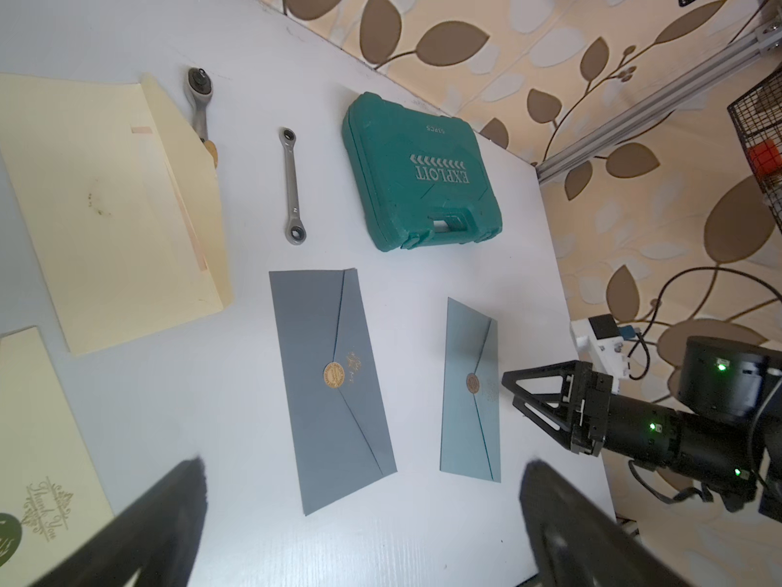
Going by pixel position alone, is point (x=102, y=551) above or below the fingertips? below
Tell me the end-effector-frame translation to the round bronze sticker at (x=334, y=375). 3.2 cm left, then 14.5 cm down, then 21.3 cm forward
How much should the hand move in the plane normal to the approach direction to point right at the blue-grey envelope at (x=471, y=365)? 15.4 cm right, then 21.3 cm down
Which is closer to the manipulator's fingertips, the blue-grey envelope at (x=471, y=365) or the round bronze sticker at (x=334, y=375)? the round bronze sticker
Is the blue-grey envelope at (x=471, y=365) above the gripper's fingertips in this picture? yes
